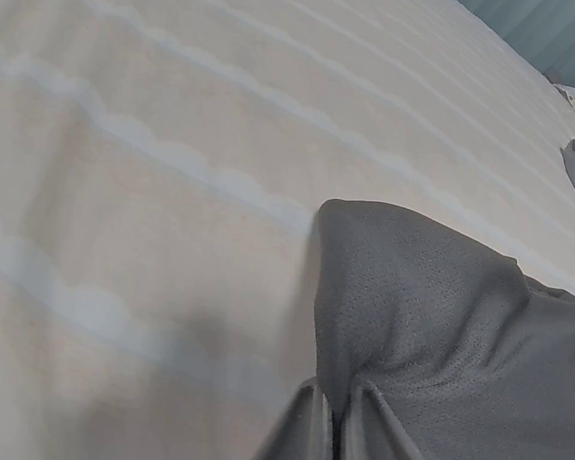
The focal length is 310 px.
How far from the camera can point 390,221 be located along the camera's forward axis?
5.32 inches

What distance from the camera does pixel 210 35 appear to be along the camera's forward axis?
0.195 metres

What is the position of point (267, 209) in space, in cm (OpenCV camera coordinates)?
(-1.0, -0.9, 14.8)

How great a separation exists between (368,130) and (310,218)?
9.6 cm

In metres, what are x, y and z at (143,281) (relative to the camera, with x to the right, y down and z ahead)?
(-0.054, 0.019, 0.112)

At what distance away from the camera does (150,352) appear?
10.2cm

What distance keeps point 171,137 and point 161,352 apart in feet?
0.320

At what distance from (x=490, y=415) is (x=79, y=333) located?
0.188 metres

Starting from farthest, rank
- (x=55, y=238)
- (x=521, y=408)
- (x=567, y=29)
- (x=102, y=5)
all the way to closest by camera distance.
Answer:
(x=567, y=29) → (x=102, y=5) → (x=521, y=408) → (x=55, y=238)

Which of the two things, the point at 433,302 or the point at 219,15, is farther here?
the point at 219,15

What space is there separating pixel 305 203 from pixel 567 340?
0.714ft

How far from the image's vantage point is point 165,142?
144mm

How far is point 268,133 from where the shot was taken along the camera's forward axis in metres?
0.172

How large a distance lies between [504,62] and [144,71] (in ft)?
2.751

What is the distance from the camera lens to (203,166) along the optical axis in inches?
5.74

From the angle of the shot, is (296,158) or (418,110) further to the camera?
(418,110)

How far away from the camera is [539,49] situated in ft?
3.497

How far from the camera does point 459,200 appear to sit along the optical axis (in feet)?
0.709

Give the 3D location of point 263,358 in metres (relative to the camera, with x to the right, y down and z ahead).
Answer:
(-0.010, 0.049, 0.116)

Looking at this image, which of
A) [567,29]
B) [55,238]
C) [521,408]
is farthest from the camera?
[567,29]

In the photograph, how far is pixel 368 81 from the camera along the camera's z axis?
0.244 meters

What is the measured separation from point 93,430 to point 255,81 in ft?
0.640
